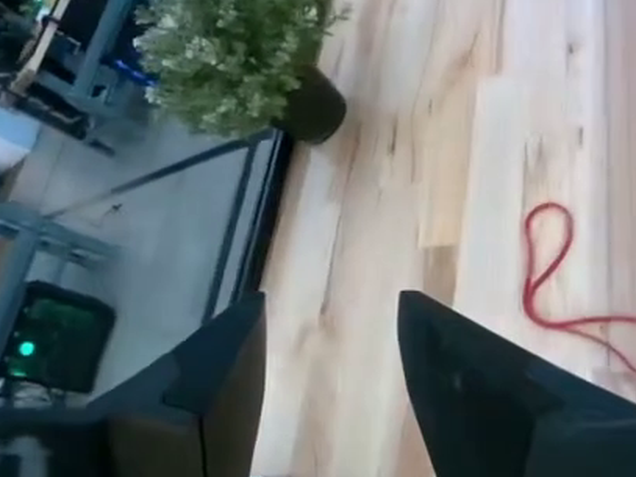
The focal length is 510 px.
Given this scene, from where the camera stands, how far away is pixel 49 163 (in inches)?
188.00

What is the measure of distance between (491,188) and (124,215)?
3087mm

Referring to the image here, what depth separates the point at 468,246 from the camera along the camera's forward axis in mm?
377

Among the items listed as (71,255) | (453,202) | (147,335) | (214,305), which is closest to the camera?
(453,202)

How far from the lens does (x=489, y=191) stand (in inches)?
15.05

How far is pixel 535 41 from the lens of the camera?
405 millimetres

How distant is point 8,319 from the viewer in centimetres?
230.5

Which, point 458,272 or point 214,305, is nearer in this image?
point 458,272

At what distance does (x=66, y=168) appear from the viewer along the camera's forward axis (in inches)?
176.39

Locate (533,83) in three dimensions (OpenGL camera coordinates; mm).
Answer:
(164, 118, -391)

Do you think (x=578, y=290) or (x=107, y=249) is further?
(x=107, y=249)

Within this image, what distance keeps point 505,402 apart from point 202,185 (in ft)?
8.597

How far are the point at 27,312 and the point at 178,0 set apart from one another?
2.401 meters

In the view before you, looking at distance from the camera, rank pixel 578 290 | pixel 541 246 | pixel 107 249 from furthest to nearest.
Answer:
pixel 107 249
pixel 541 246
pixel 578 290

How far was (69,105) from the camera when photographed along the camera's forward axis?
345.5 centimetres

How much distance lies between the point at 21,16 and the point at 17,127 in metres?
1.024

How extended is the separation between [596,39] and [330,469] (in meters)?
0.370

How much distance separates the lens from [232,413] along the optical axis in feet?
0.232

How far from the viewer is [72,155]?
4.456 meters

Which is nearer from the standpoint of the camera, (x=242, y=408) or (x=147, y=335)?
(x=242, y=408)

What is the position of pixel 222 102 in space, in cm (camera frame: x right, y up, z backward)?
(-8.4, 11.9, -43.4)

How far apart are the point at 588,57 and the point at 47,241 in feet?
9.694

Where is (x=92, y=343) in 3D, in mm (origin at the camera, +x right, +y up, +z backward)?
(-1154, -535, -2533)
